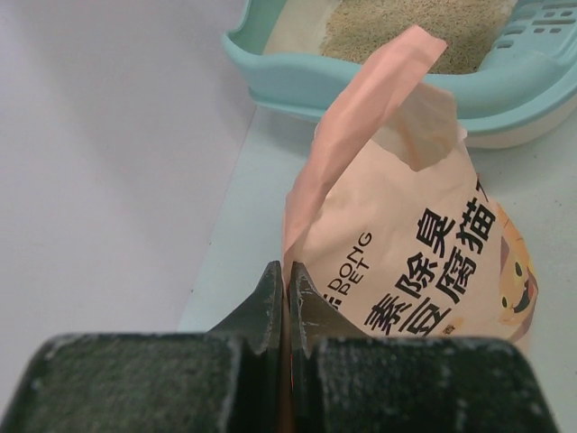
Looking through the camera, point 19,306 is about 0.455 m away.
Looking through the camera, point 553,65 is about 0.270 m away.
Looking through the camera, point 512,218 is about 0.347 m away.
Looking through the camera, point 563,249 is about 0.314 m away.
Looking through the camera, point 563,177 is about 0.331 m away.
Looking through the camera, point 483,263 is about 0.211 m away.
